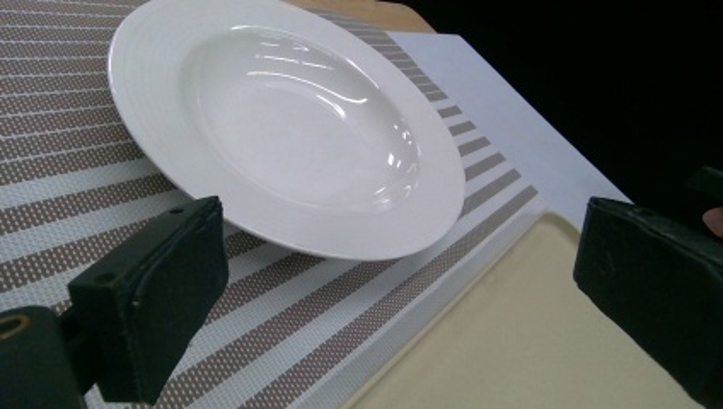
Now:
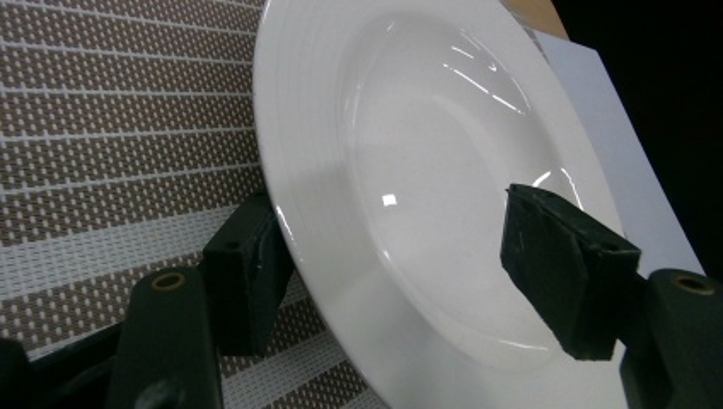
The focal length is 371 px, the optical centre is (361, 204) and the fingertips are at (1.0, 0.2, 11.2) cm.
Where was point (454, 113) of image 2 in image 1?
[288, 87]
